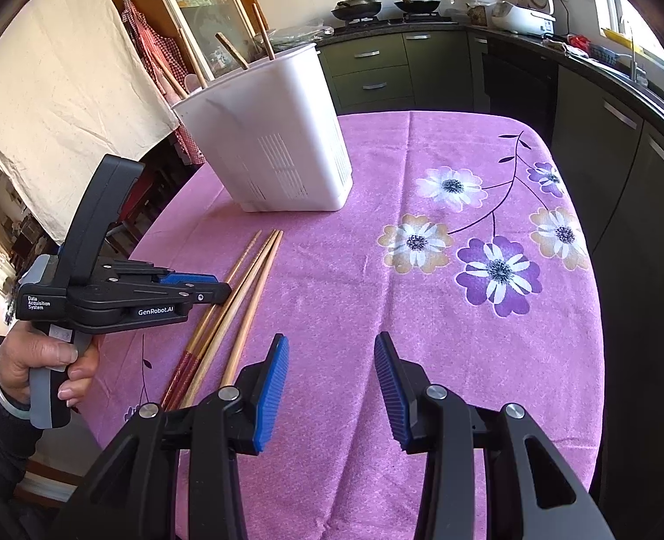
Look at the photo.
Pixel (518, 331) is at a depth of 15.0 centimeters.
In camera coordinates, pixel (266, 343) has a depth of 20.1 centimeters.
Comparing pixel (156, 89) and pixel (124, 272), the more distant object is pixel (156, 89).
Pixel (465, 302) has a depth from the camera of 17.6 centimeters.
The photo places pixel (495, 253) at a depth of 19.0 centimeters.
The Euclidean distance from pixel (518, 331) to pixel (266, 343) measures 18.5 centimeters.
